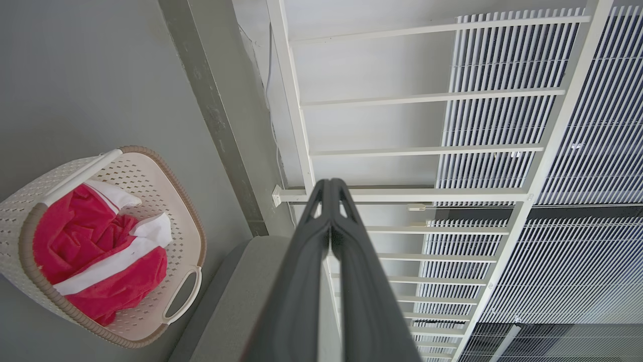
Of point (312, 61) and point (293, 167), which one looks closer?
point (312, 61)

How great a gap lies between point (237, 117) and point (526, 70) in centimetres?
84.8

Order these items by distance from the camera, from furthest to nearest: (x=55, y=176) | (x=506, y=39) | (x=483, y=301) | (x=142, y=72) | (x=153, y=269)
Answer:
(x=483, y=301) > (x=506, y=39) > (x=142, y=72) > (x=153, y=269) > (x=55, y=176)

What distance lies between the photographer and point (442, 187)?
3.106 feet

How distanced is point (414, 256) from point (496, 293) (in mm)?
541

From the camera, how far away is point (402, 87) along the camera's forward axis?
0.936 meters

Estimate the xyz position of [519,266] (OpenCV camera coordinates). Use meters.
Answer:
(0.940, 0.448, 1.114)

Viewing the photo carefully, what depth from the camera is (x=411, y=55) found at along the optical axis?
0.867m

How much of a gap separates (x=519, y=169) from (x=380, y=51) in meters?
0.649

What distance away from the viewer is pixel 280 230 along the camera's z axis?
1.094m

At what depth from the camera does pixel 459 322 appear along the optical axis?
131.8 centimetres

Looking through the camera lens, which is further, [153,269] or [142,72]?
[142,72]

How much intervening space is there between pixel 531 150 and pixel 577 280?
0.900 meters

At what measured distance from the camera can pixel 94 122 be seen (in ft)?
1.368

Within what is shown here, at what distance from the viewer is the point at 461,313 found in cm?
128.4

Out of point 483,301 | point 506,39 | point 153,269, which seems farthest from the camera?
point 483,301

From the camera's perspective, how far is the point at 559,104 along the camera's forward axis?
668mm

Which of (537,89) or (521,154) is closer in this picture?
(537,89)

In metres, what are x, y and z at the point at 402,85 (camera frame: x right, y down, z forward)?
(0.313, -0.330, 0.931)

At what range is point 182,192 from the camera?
437mm

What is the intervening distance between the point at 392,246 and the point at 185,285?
930 millimetres

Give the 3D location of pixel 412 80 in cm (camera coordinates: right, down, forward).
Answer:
(34.4, -34.4, 91.5)

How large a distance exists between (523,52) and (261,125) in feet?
2.773
